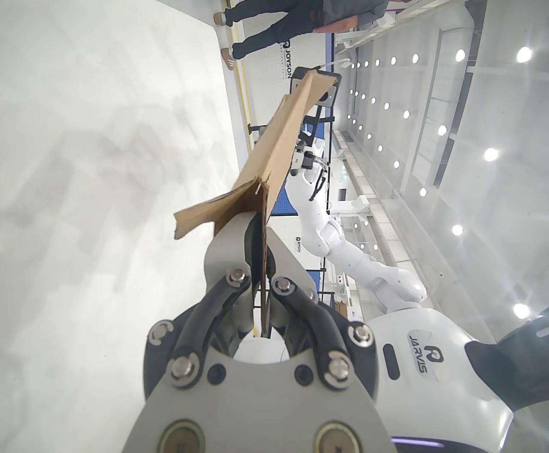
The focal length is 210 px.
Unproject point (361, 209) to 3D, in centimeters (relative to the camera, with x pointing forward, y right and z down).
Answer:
(568.0, 275.9, -58.3)

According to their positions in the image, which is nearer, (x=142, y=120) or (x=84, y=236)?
(x=84, y=236)

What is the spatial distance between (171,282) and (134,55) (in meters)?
0.330

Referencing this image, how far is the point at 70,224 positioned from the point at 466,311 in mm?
4971

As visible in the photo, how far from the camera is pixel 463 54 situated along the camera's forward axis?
2.738 m

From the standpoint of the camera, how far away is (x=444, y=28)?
288.2 cm

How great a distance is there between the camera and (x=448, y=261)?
366.7 centimetres

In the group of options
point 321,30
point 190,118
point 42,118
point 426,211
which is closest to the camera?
point 42,118

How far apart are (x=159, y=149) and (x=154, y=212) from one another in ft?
0.322

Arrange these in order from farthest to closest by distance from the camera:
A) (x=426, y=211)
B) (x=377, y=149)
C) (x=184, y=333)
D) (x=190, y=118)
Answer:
(x=377, y=149) > (x=426, y=211) > (x=190, y=118) > (x=184, y=333)

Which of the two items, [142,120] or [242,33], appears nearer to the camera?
[142,120]

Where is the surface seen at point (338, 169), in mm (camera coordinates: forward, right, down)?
(6081, 2273, -1813)

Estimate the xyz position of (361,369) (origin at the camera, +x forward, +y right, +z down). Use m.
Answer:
(0.061, 0.030, 0.043)

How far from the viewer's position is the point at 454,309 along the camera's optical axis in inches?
136.45

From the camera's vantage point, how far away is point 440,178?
3.855 m

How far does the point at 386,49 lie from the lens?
4.407 m

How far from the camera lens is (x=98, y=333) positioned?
0.694ft

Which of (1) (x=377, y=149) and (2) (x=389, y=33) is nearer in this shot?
(2) (x=389, y=33)

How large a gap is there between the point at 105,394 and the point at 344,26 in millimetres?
2564

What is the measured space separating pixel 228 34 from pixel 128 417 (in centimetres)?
314.2

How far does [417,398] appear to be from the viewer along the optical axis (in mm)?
333

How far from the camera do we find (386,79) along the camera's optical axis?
4712 mm

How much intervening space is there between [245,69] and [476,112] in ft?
11.384
